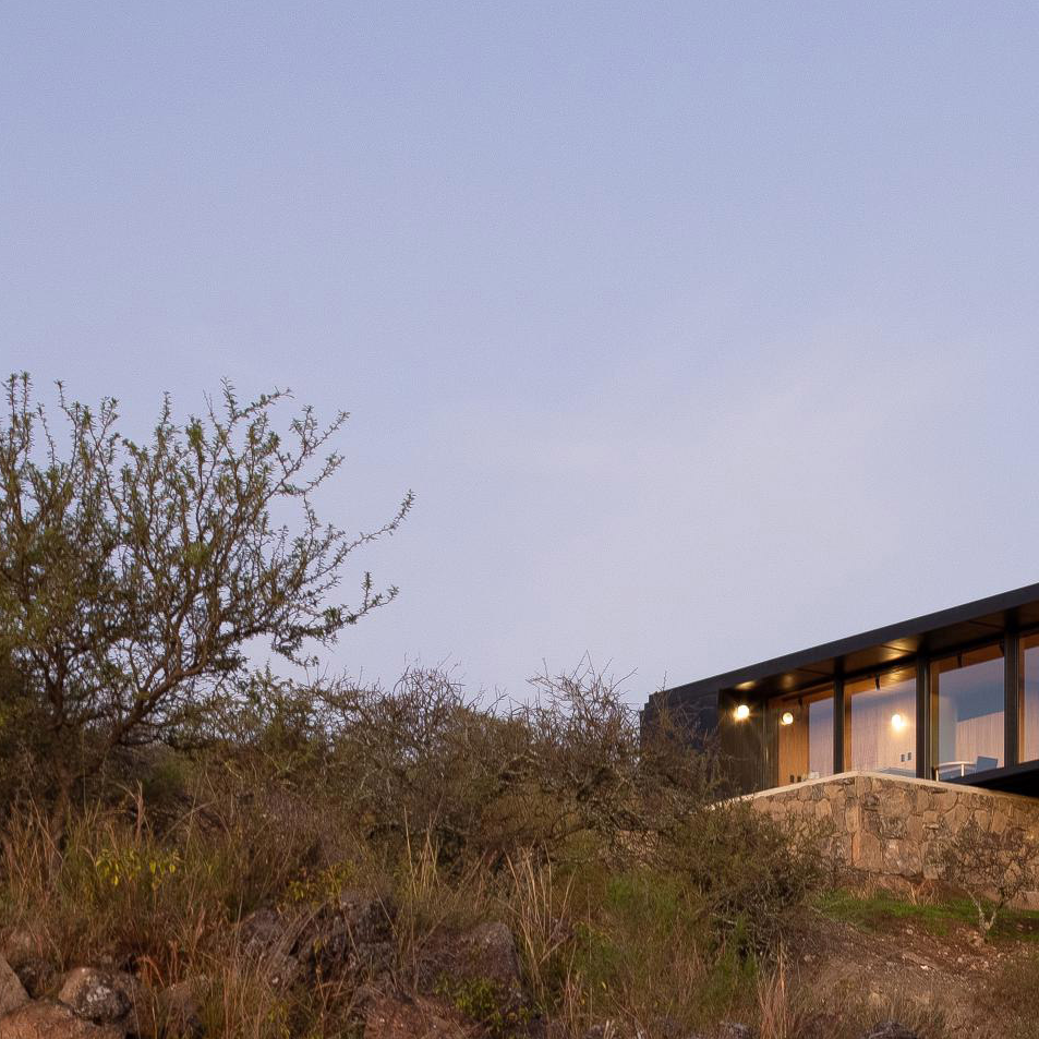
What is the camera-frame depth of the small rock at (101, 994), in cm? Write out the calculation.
Opposite edges: (58, 989), (135, 1009)
Real size parallel to the image plane ≈ 30.1 cm
Size in the image = √((135 − 58)² + (1009 − 989)²) = 80 px
Focal length ≈ 1830 px
Distance = focal length × real size / size in the image = 1830 × 30.1 / 80 = 688.5 cm
